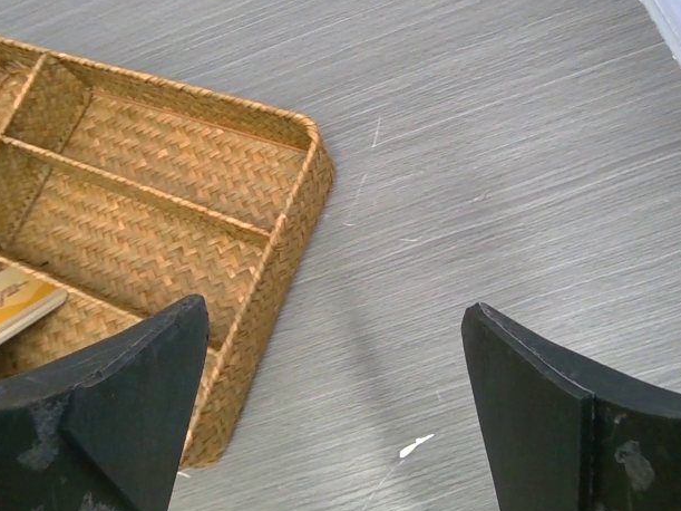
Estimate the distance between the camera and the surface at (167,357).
approx. 11.6 centimetres
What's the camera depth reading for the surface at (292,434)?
approx. 34.1 centimetres
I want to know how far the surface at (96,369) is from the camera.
approx. 9.0 centimetres
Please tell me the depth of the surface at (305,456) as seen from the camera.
approx. 33.6 centimetres
